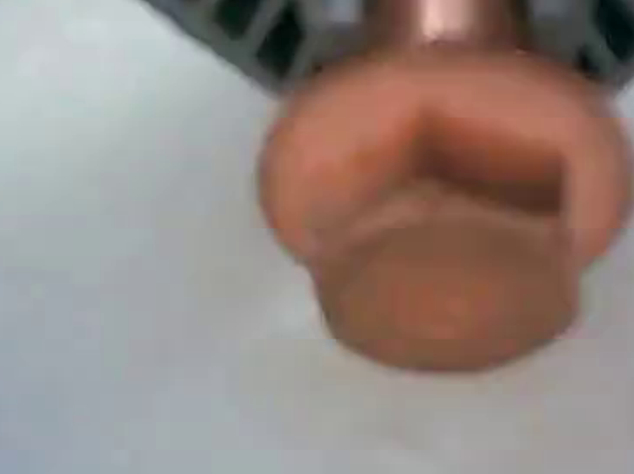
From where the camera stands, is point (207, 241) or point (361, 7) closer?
Point (361, 7).
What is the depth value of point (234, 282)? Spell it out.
Four inches.
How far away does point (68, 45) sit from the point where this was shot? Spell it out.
Four inches.
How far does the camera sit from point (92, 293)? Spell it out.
Four inches.
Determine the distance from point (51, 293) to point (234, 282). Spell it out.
One inch.
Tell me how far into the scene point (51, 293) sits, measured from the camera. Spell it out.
Four inches.
